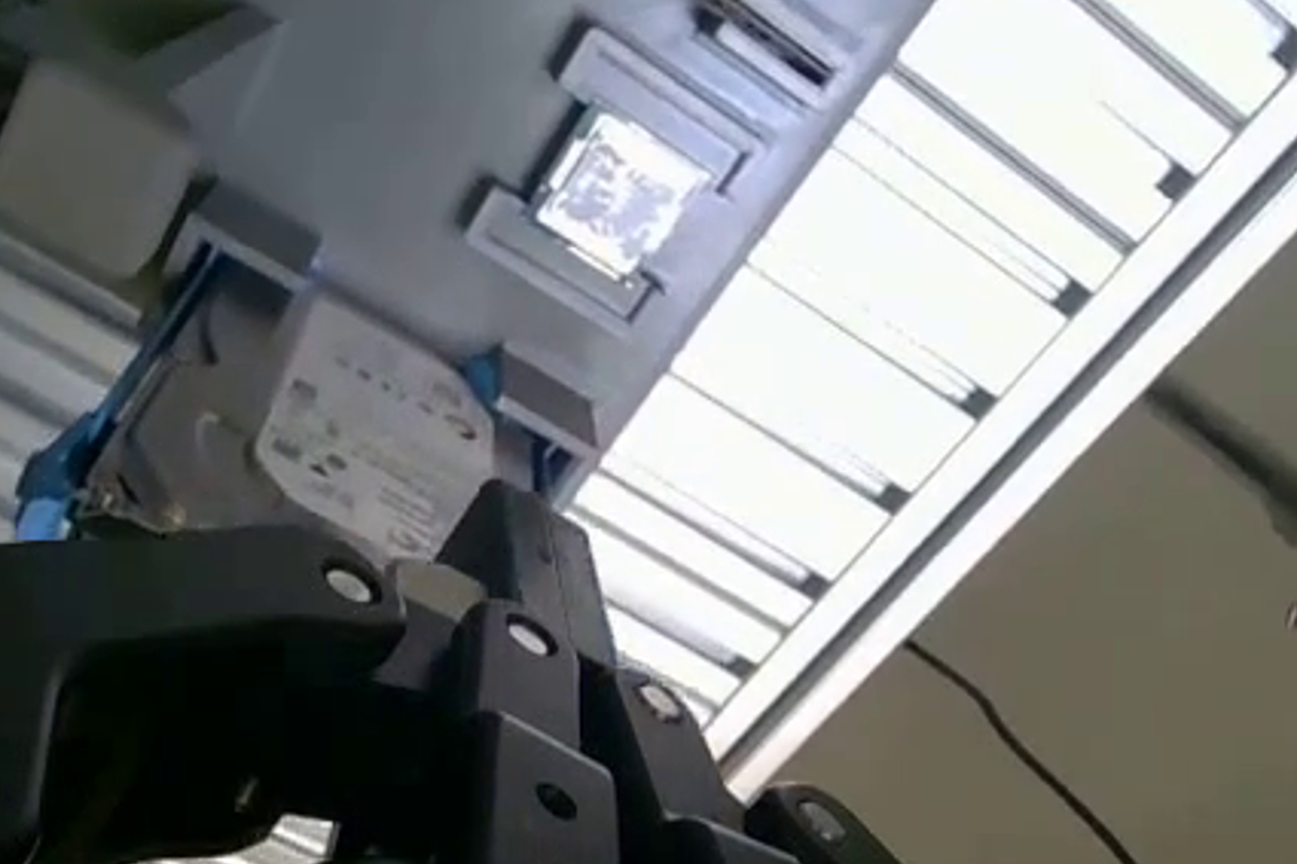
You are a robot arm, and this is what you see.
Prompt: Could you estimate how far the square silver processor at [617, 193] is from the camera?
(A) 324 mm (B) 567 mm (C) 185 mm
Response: A

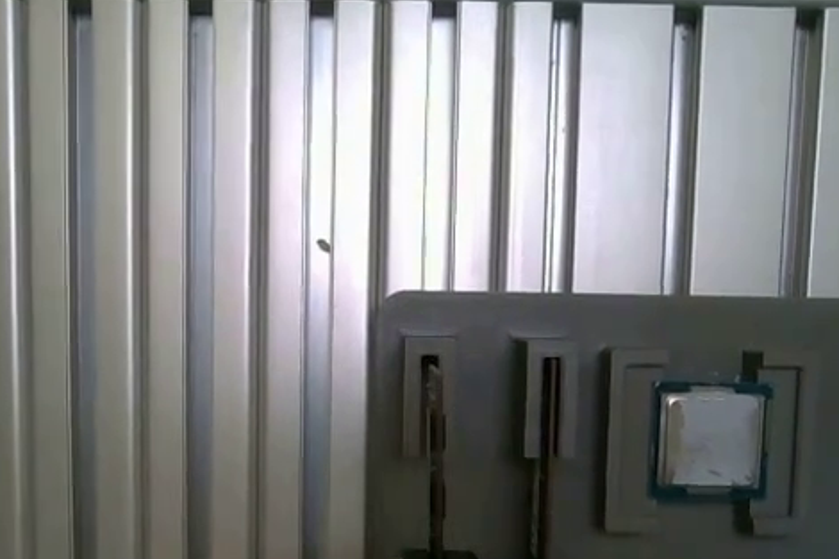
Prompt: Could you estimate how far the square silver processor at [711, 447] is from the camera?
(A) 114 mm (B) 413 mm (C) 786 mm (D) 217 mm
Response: D

